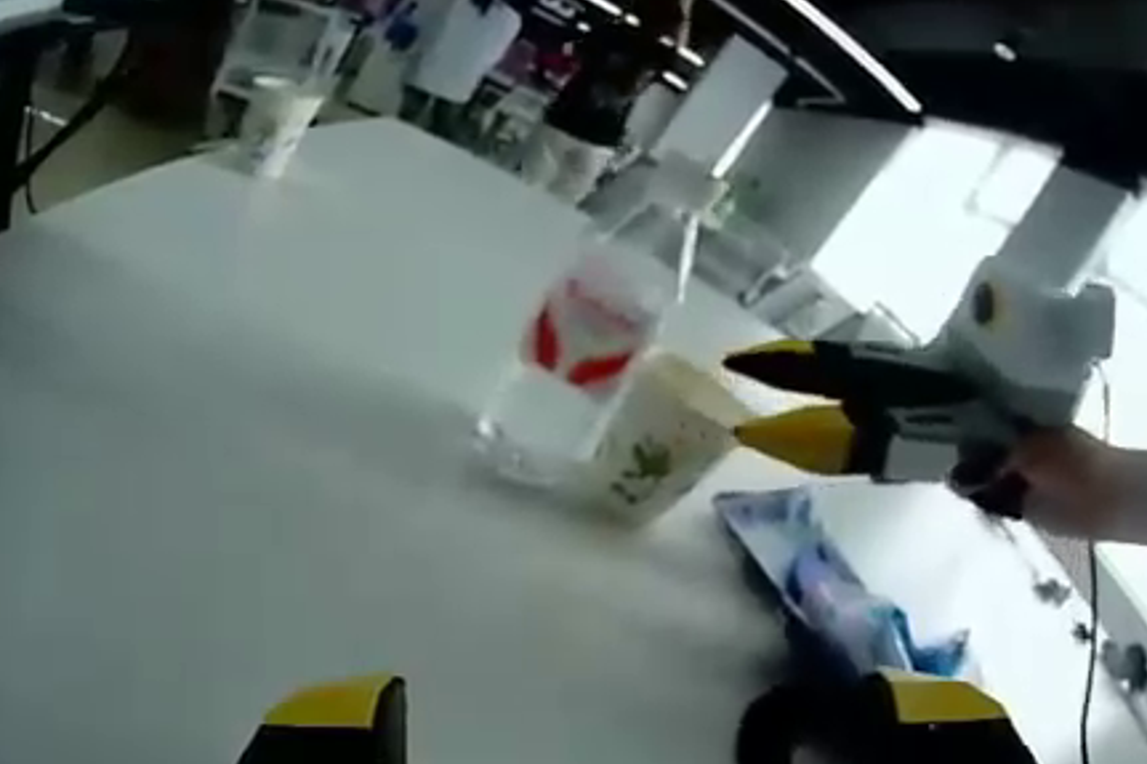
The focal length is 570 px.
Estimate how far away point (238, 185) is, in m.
0.36
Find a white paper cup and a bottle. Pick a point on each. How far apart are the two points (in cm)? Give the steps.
White paper cup: pixel (666, 437), depth ≈ 28.1 cm
Bottle: pixel (602, 312), depth ≈ 23.9 cm
Offset across the image ≈ 6.2 cm
Depth offset = 28.1 − 23.9 = 4.2 cm
Straight-line distance = √(offset across the image² + depth offset²) = √(6.2² + 4.2²) = 7.5 cm
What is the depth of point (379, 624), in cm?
17.9
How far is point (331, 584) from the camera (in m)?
0.18
